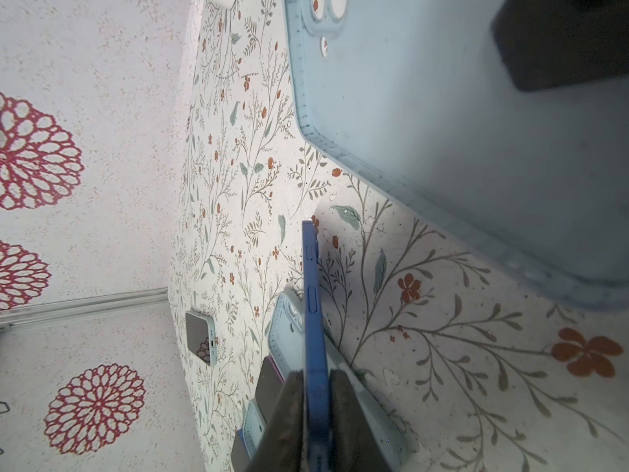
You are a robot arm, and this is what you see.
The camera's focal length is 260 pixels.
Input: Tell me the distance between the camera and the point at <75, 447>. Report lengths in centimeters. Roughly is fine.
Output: 52cm.
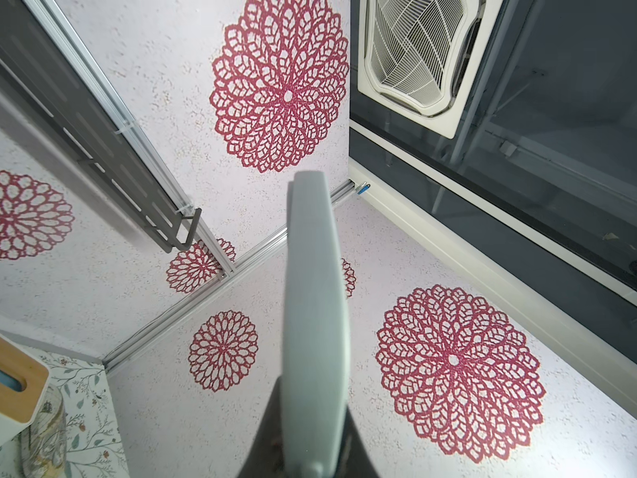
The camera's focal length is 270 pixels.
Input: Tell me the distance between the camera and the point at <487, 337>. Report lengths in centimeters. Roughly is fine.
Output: 72cm.
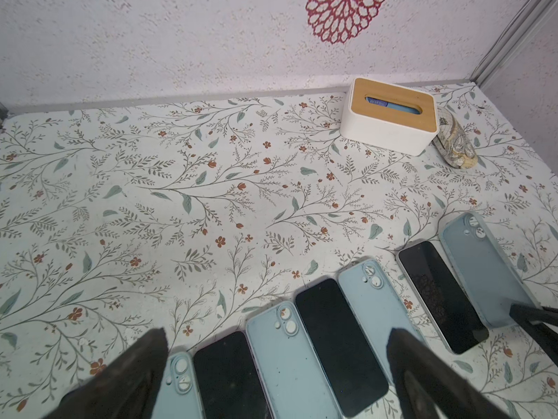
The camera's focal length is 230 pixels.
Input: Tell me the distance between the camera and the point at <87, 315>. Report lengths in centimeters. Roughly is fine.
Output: 32cm.
